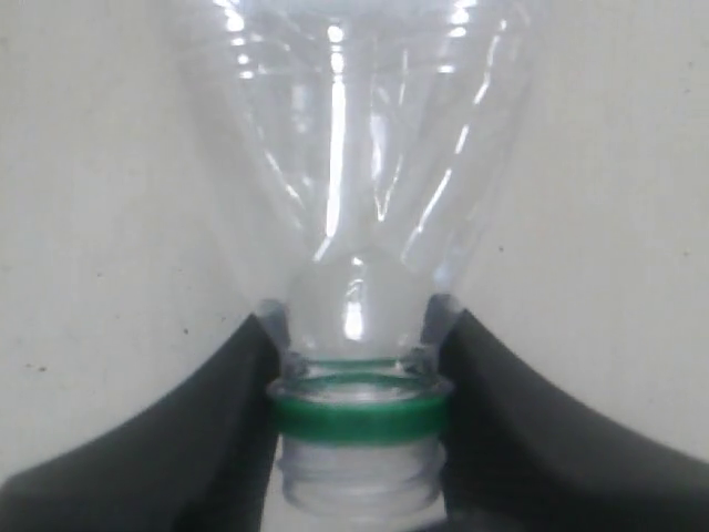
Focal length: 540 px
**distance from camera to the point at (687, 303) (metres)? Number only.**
0.150

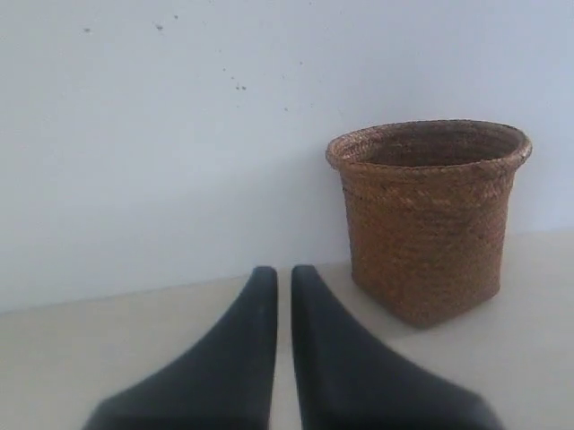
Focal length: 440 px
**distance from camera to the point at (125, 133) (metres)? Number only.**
0.658

